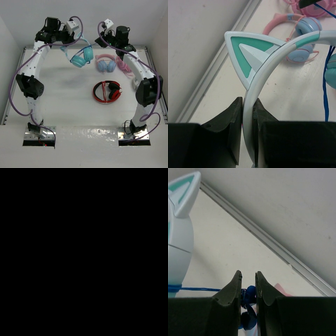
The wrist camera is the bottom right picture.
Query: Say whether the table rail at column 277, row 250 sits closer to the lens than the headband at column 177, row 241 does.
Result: Nope.
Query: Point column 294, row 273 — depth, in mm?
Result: 486 mm.
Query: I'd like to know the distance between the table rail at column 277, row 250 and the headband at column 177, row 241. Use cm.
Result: 45.3 cm.
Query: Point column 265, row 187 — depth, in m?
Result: 0.468 m.
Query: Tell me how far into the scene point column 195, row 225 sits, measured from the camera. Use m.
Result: 0.559 m.
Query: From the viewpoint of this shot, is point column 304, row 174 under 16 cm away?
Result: Nope.
